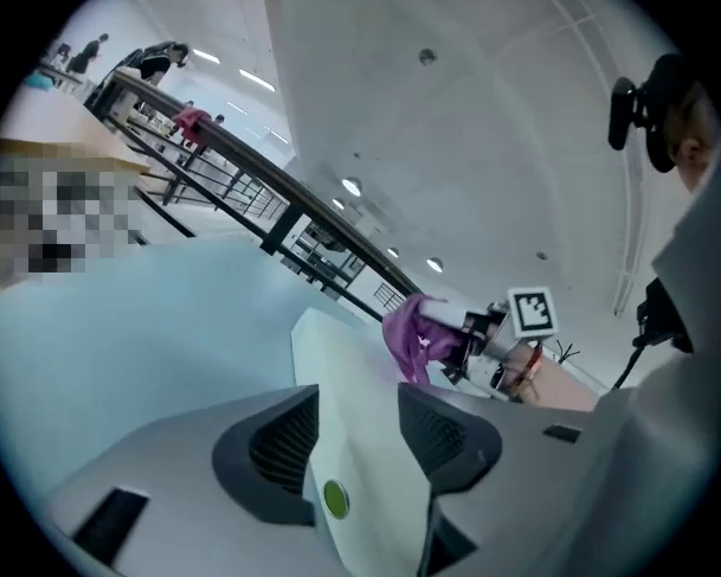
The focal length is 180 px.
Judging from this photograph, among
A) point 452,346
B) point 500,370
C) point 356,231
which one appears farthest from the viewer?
point 356,231

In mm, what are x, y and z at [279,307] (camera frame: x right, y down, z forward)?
(-162, 38, 342)

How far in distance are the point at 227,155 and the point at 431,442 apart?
90.3 centimetres

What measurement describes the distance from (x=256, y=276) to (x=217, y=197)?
0.495 meters

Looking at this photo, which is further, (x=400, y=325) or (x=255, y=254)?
(x=255, y=254)

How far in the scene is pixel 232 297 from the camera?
0.821 ft

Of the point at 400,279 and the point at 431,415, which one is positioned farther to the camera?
the point at 400,279

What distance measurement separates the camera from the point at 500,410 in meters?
0.058

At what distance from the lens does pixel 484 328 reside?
0.672ft

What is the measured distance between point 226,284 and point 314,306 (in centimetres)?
24.8

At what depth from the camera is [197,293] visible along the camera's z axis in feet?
0.635

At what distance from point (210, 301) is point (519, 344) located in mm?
410

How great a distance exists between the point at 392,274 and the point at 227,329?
0.691 metres

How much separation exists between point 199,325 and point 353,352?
0.200m

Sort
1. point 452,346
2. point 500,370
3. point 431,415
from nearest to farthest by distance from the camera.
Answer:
point 431,415 → point 500,370 → point 452,346

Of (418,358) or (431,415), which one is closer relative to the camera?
(431,415)

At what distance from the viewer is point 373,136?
9.587ft

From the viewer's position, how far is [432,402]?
0.081m

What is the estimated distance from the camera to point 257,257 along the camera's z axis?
0.477 meters

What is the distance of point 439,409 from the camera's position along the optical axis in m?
0.073

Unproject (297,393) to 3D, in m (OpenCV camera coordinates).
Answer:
(-0.037, 0.061, 0.092)

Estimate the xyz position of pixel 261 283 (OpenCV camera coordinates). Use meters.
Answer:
(-0.219, -0.011, 0.366)

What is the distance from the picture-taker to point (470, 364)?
0.659 feet
